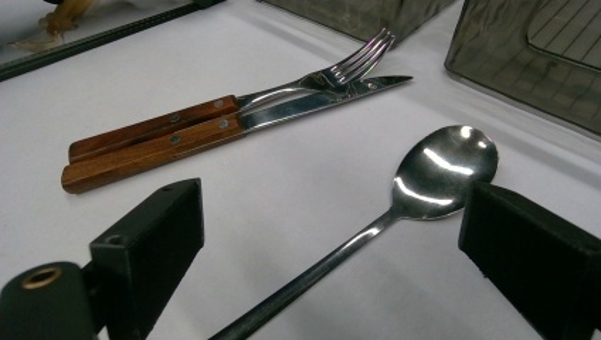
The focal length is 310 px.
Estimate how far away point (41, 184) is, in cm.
17.1
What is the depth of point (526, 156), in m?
0.151
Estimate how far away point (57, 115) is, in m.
0.207
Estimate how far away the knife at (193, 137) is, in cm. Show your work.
True size ≈ 17.9 cm
Opposite edges: (61, 182), (368, 78)
Size in the image = sqrt((368 - 61)^2 + (182 - 78)^2) = 324 px
Distance = focal length * true size / size in the image = 310 * 17.9 / 324 = 17.1 cm
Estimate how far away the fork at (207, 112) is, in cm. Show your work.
True size ≈ 19.5 cm
Opposite edges: (74, 162), (388, 47)
Size in the image = sqrt((388 - 74)^2 + (162 - 47)^2) = 334 px
Distance = focal length * true size / size in the image = 310 * 19.5 / 334 = 18.1 cm
